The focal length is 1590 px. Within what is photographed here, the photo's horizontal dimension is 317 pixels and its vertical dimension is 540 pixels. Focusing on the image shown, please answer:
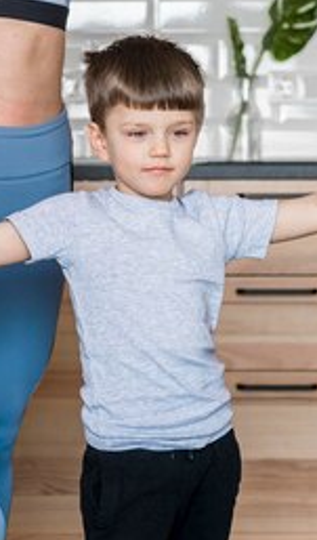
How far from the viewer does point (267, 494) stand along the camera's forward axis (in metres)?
3.36

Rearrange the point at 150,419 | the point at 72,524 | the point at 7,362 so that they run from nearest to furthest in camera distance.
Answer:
the point at 150,419 < the point at 7,362 < the point at 72,524

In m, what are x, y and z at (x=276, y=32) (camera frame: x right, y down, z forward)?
(0.28, -0.56, 3.75)

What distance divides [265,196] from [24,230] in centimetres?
135

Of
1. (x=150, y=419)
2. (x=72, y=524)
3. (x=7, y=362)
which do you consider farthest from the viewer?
(x=72, y=524)

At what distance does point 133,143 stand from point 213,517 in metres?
0.49

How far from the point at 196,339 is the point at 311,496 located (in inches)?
56.6

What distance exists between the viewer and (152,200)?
2036 millimetres

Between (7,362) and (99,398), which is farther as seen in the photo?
(7,362)

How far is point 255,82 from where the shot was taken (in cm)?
392

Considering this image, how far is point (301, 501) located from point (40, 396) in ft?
1.94

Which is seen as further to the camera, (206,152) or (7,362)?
(206,152)

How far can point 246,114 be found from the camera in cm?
388

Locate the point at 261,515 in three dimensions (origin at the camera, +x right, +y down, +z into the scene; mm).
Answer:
(216, 516, 3356)

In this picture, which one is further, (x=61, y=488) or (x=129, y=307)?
(x=61, y=488)

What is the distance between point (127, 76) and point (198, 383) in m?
0.40

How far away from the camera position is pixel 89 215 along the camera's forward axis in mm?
2024

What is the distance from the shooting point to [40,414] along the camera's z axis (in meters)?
3.34

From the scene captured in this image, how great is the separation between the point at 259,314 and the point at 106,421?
138 centimetres

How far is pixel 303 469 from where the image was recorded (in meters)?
3.37

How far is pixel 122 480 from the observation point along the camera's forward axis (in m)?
1.98

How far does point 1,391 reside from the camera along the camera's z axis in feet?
8.06

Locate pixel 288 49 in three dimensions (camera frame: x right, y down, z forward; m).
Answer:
(0.30, -0.51, 3.74)
